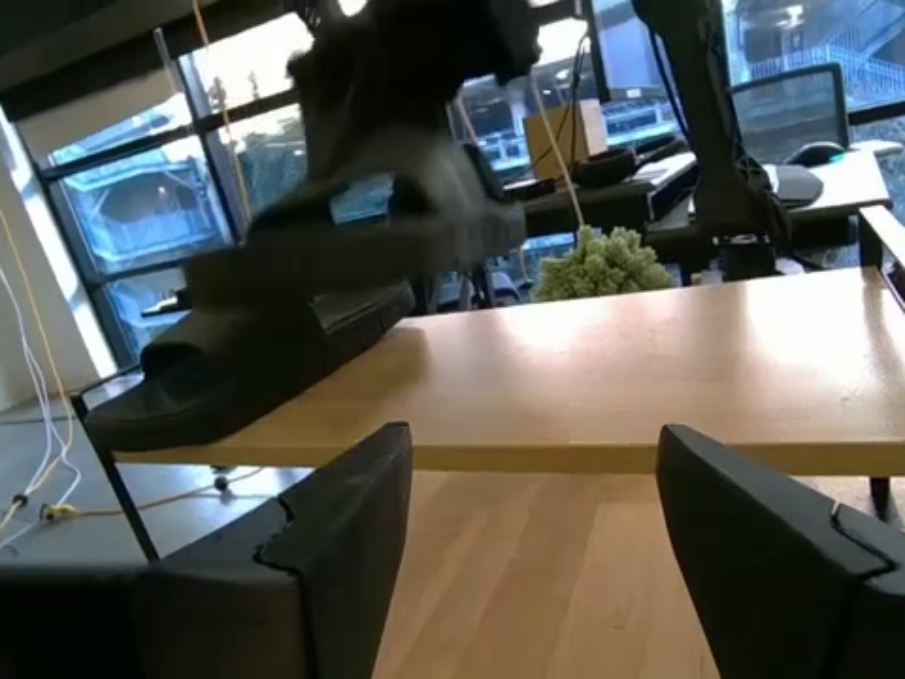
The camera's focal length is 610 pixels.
fingertips—the black leg located at (879, 502) distance (inches)? Number only.
14.2
